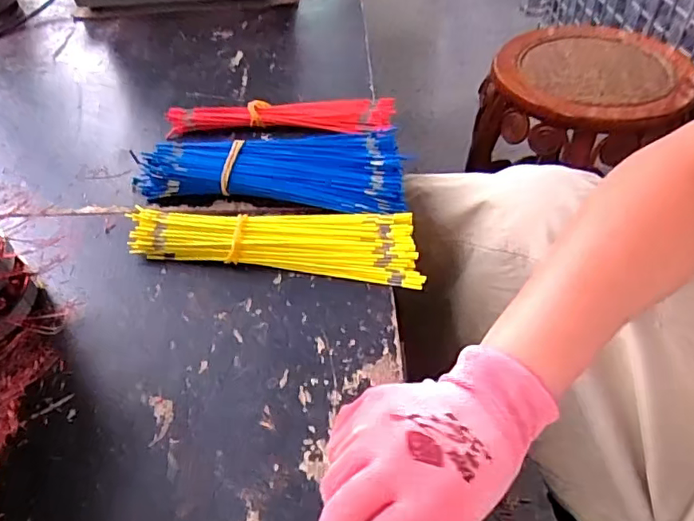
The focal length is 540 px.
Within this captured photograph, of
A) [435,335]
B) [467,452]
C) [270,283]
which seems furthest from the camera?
[435,335]

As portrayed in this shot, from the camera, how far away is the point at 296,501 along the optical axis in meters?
0.323

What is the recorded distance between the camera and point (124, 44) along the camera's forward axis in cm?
73.7

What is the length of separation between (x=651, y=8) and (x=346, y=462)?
44.90 inches

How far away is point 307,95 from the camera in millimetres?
620

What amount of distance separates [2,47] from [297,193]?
0.570 m

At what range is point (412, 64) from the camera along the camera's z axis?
1.694m

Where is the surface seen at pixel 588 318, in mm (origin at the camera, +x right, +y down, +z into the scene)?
(133, 32, 325)

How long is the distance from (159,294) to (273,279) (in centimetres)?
9.4

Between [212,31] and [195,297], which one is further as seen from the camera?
[212,31]

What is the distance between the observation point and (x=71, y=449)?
1.130 feet

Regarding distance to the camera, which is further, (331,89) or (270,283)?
(331,89)

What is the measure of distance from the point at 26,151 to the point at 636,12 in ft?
3.726

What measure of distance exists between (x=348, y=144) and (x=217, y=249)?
0.533 feet

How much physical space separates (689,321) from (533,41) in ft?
2.517

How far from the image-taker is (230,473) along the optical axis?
33.5cm

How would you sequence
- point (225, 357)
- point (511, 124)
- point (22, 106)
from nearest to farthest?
point (225, 357)
point (22, 106)
point (511, 124)

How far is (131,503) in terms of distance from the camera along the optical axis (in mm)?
324

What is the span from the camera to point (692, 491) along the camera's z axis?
0.407 metres

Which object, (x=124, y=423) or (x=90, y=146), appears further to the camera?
(x=90, y=146)

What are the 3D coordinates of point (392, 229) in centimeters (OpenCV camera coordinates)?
(3.4, -2.7, 45.4)

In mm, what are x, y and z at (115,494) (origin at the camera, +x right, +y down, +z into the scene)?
(-147, 146, 328)

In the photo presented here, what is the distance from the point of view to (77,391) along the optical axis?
37.2cm
